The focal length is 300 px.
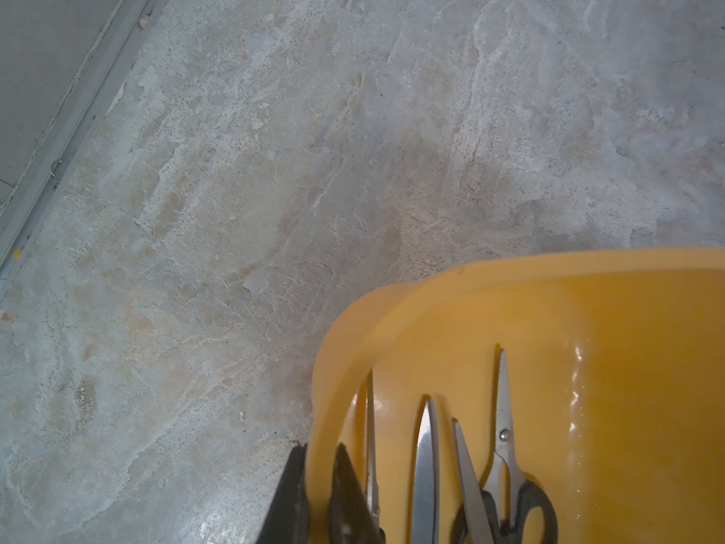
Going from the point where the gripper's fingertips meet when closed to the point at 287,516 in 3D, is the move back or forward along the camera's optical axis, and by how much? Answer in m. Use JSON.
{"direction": "back", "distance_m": 0.031}

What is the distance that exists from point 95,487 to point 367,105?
0.936ft

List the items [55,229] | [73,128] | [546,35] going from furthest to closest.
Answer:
1. [546,35]
2. [73,128]
3. [55,229]

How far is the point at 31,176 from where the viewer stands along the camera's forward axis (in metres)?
0.195

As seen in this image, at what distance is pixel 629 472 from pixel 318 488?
0.183 m

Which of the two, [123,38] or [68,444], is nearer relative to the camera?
[68,444]

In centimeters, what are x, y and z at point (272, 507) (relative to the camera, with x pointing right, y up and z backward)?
(-2.0, -4.9, -6.4)

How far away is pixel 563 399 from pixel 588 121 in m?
0.197

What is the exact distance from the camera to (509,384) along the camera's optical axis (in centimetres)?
16.6

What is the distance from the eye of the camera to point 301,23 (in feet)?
0.775

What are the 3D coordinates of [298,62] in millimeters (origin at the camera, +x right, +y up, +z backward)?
(-50, 146, -229)

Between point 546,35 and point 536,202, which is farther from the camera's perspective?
point 546,35

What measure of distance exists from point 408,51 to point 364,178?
0.107 meters

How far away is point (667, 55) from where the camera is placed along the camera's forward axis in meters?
0.286

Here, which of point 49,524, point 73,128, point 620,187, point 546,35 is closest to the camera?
point 49,524

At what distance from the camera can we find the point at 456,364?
0.154 meters

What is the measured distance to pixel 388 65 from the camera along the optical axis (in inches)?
9.49

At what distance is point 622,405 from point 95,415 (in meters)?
0.287

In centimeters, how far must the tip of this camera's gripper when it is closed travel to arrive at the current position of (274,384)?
9.6

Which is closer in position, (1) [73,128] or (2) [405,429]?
(2) [405,429]

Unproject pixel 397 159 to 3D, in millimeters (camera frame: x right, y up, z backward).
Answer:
(23, 74, -225)

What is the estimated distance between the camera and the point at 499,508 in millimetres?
163

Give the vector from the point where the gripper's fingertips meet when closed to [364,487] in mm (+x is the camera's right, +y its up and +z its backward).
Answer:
(13, -37, -43)

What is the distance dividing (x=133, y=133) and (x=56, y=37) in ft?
0.344

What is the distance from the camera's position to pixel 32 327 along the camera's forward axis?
6.24 inches

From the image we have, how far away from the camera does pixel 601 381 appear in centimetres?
17.6

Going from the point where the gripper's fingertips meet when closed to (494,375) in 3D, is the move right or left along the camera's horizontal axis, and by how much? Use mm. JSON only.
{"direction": "right", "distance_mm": 78}
